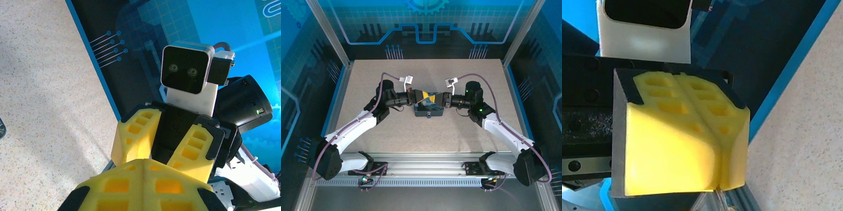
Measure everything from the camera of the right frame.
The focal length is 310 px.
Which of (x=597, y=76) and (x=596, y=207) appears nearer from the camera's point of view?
(x=597, y=76)

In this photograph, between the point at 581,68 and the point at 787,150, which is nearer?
the point at 581,68

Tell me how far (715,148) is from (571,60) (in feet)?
0.30

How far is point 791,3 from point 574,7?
0.48 meters

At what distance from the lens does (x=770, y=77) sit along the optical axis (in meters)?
0.77

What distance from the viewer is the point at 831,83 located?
0.55m

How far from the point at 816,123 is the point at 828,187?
0.13 m

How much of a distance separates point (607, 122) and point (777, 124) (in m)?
0.53

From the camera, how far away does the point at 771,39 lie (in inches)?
29.26

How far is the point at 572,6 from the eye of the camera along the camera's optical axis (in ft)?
2.09

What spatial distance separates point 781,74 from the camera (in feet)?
2.52

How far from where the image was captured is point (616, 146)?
125mm

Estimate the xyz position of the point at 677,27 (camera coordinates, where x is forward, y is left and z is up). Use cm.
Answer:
(17.1, 1.3, 4.3)

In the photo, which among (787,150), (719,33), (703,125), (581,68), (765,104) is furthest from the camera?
(765,104)

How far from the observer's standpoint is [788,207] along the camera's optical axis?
49.8cm

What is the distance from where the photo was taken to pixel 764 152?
64.4cm

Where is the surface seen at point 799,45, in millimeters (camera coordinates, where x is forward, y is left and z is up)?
(746, -243, 149)

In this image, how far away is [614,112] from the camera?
13.0cm

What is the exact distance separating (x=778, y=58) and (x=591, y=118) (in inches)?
26.08

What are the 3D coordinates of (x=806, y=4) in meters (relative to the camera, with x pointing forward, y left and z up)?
(0.731, -0.255, 0.248)

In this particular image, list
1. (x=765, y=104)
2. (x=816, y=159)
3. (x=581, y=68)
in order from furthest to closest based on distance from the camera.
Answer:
(x=765, y=104) > (x=816, y=159) > (x=581, y=68)

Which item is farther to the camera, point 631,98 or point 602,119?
point 602,119

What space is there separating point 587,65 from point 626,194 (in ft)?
0.23
